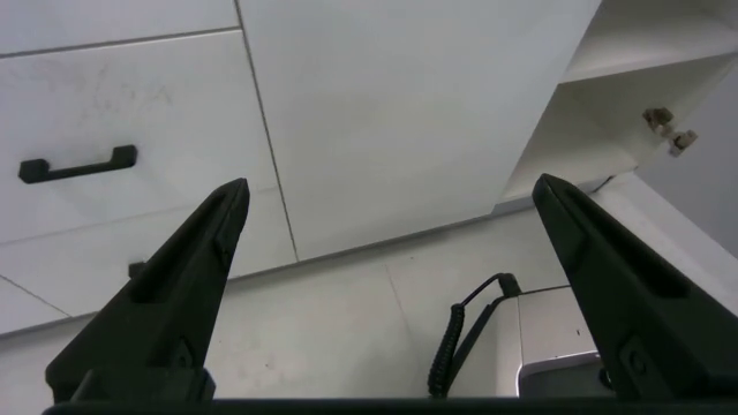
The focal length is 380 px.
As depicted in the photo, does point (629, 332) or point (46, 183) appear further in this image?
point (46, 183)

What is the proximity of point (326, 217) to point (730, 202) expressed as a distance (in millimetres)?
740

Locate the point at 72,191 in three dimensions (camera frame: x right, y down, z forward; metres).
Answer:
(-0.332, -0.024, 0.421)

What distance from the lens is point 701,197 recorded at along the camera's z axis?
724mm

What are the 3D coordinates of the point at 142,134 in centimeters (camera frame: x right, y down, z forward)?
(-23.1, -8.2, 38.6)

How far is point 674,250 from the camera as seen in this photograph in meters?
0.824

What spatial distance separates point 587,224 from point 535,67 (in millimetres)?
441

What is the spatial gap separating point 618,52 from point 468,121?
0.898 ft

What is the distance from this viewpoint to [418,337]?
2.341 ft

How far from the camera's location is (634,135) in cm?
80.0

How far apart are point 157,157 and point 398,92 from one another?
28.0 centimetres

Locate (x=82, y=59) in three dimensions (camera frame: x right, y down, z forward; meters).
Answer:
(-0.239, -0.130, 0.314)

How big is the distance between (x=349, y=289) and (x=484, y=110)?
1.426 feet

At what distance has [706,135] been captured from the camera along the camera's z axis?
686 mm

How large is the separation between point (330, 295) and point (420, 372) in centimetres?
22.3

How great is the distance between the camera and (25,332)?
693mm

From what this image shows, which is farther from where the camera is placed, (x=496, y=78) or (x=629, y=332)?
(x=496, y=78)

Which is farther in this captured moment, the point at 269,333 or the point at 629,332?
the point at 269,333

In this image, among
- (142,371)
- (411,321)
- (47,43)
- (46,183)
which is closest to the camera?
(142,371)

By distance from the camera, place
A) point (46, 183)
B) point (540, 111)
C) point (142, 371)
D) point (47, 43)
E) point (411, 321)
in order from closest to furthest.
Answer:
point (142, 371), point (47, 43), point (46, 183), point (540, 111), point (411, 321)

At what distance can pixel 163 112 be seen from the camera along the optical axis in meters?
0.372

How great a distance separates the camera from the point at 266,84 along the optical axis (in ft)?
1.244

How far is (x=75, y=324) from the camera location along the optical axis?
0.705m
